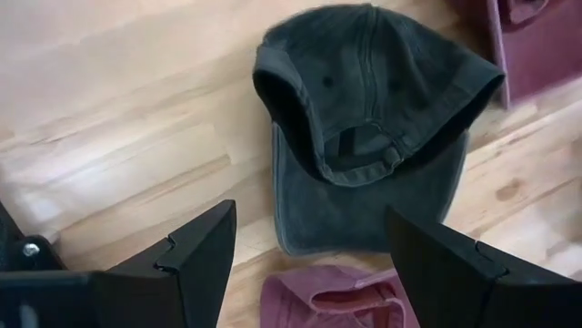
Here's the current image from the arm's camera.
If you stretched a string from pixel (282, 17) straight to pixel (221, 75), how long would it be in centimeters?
7.0 centimetres

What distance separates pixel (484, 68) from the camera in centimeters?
22.0 centimetres

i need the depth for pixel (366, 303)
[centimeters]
26.7 centimetres

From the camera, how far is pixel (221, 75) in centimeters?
24.2 centimetres

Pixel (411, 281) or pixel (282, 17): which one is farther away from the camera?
Pixel (282, 17)

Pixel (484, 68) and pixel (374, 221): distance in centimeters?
15.4 centimetres

